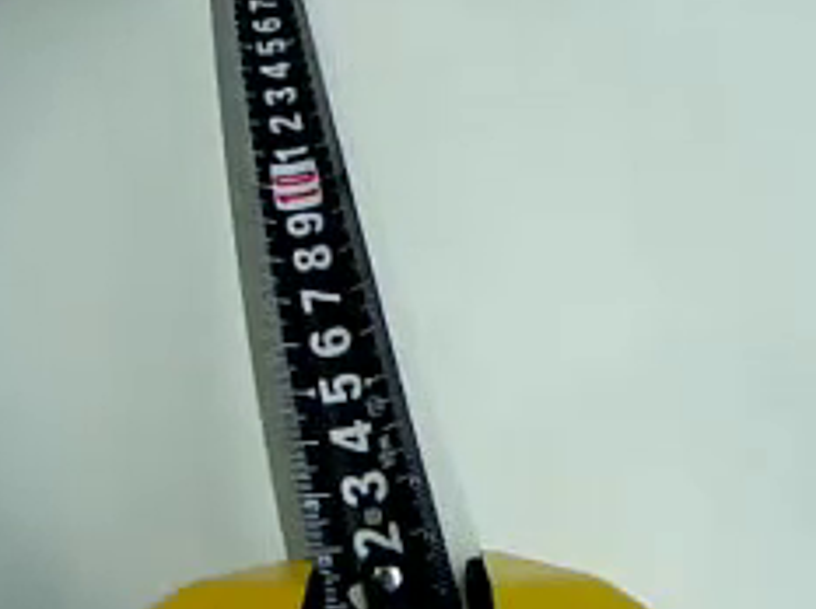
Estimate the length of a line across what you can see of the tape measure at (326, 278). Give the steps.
True span: about 2.8 cm
Opposite edges: (245, 300), (371, 267)
Apparent span = sqrt((371 - 245)^2 + (300 - 267)^2) = 130 px
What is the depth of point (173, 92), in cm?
20.6
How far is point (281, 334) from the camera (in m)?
0.149
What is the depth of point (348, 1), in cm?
22.7
